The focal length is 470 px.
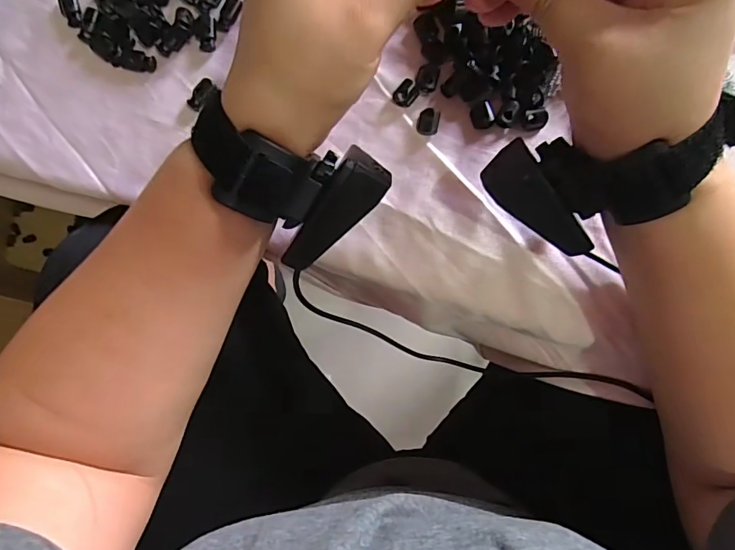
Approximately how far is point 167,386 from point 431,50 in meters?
0.25

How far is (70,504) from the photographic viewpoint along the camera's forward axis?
0.725 ft

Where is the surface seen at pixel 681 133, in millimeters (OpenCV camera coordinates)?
(127, -57, 191)

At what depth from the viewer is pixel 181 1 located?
0.975ft

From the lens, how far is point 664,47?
176 mm

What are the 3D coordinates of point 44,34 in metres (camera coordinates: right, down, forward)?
(-0.209, -0.156, 0.306)

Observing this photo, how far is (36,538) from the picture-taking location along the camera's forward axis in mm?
197

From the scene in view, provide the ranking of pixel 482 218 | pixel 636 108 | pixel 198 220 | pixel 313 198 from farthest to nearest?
pixel 482 218
pixel 313 198
pixel 198 220
pixel 636 108

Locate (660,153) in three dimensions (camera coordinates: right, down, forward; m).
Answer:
(0.121, -0.050, 0.195)

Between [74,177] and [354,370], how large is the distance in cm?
57.7

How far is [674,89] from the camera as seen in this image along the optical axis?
0.18 m

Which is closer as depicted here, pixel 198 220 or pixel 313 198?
pixel 198 220

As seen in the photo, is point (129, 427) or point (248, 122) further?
point (129, 427)

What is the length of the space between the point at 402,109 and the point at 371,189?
8.2 cm

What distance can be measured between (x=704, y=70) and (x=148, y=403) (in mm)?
287

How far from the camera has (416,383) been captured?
30.21 inches

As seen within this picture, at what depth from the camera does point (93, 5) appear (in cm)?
30.1

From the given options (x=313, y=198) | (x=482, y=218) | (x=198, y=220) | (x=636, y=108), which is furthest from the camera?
(x=482, y=218)

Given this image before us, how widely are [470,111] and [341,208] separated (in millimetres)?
112

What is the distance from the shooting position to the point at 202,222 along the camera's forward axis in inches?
8.35

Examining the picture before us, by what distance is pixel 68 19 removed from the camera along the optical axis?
0.992 ft

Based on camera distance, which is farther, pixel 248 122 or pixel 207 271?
pixel 207 271

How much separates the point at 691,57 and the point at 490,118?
0.12 m
